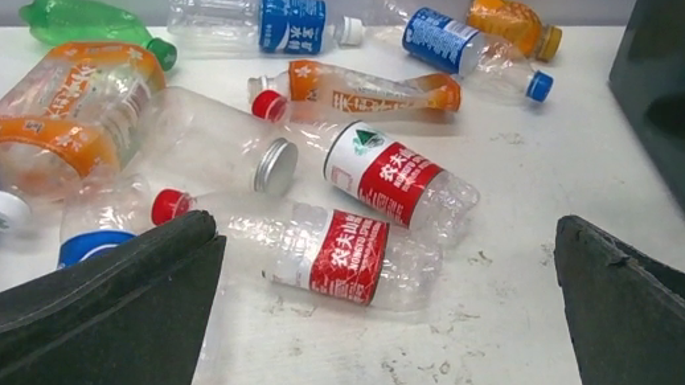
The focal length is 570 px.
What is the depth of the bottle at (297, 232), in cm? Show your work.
True span ≈ 6.4 cm
Endpoints: (284, 283), (305, 204)
Span in pixels = √((305 − 284)² + (283 − 204)²) = 82 px
Depth = focal length × true span ÷ span in pixels = 570 × 6.4 ÷ 82 = 44.5 cm
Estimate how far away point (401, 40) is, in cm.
69.0
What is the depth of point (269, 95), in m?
0.54
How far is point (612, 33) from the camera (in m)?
0.77
